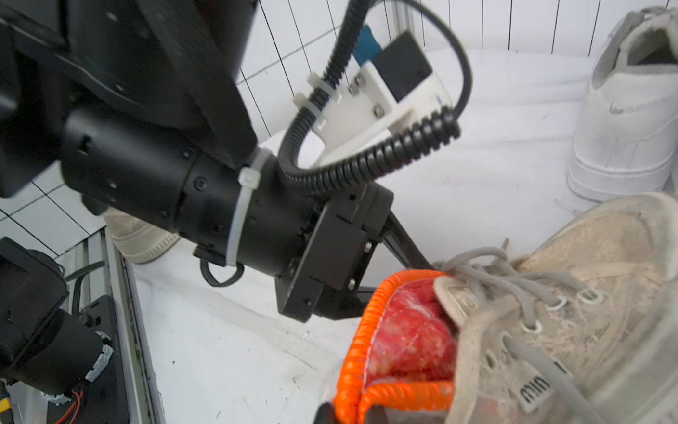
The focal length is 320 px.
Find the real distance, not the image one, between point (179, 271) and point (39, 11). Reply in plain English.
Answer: That's roughly 36.6 centimetres.
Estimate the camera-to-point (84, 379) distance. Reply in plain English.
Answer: The camera is 32.6 centimetres from point (84, 379).
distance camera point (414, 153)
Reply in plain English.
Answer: I'd say 11.1 centimetres.
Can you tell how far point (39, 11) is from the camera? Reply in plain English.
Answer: Depth: 11.5 centimetres.
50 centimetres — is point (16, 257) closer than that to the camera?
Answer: Yes.
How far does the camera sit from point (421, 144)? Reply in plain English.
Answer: Around 10.8 centimetres.
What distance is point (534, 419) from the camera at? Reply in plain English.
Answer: Approximately 11.3 centimetres.
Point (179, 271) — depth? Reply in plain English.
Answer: I'd say 43.5 centimetres.
